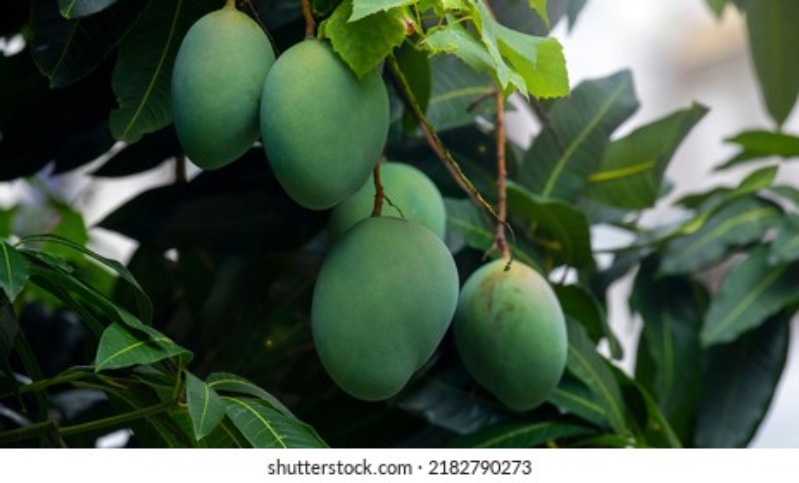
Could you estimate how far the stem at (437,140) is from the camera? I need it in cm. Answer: 114.0
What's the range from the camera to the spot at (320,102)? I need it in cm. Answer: 105.8
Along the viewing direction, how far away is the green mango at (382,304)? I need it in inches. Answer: 43.3
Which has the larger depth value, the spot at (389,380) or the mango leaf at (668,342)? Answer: mango leaf at (668,342)
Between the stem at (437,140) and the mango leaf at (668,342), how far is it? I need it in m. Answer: 0.483
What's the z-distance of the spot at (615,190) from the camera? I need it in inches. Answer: 59.3
